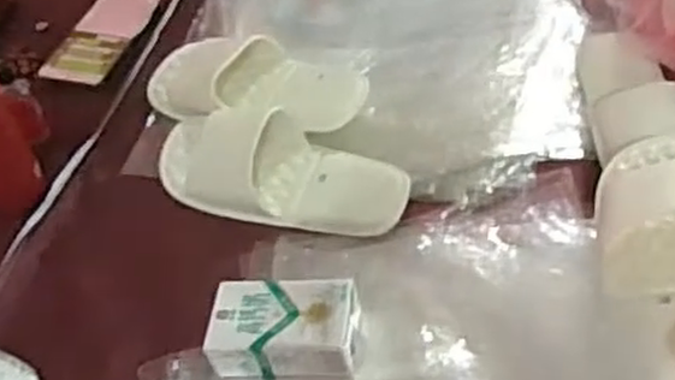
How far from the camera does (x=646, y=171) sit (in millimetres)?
674

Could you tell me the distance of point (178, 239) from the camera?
761 millimetres

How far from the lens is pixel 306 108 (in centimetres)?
80.0

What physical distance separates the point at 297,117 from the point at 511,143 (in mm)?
197

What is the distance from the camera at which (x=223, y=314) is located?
0.66 metres

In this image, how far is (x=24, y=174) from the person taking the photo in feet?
2.61

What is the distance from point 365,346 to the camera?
65.4cm

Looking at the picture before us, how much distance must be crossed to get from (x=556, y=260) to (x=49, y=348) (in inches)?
15.98

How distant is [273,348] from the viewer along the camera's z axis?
636 millimetres

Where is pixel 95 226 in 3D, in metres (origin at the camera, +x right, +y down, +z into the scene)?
(-0.211, 0.033, 0.781)

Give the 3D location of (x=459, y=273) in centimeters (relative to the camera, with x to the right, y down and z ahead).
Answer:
(9.7, 6.7, 67.9)

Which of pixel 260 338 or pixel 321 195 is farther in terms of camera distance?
pixel 321 195

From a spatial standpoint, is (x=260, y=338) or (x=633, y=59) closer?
(x=260, y=338)

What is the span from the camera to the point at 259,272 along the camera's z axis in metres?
0.71

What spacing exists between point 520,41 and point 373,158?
7.92 inches

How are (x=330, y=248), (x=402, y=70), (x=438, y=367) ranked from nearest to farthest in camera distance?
(x=438, y=367)
(x=330, y=248)
(x=402, y=70)

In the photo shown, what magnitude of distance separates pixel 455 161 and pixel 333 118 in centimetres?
11.8

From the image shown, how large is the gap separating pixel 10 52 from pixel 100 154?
0.19m

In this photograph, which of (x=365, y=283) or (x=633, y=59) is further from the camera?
(x=633, y=59)

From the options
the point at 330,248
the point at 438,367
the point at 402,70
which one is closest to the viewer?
the point at 438,367

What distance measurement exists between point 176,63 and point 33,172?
0.578 feet

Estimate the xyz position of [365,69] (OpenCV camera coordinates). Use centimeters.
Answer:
(2.7, -11.4, 82.4)

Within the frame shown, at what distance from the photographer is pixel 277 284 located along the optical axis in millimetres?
662
